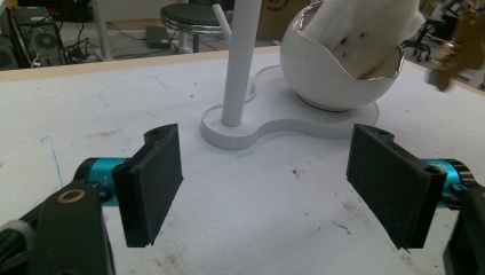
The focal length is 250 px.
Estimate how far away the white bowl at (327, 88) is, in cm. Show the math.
True size ≈ 12.3 cm
Edge pixels: (284, 35), (384, 92)
Size in pixels = √((384 − 284)² + (92 − 35)²) = 115 px
Depth = focal length × true size ÷ size in pixels = 250 × 12.3 ÷ 115 = 26.7 cm
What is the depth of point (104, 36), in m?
1.532
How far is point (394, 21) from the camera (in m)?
0.256
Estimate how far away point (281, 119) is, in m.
0.271
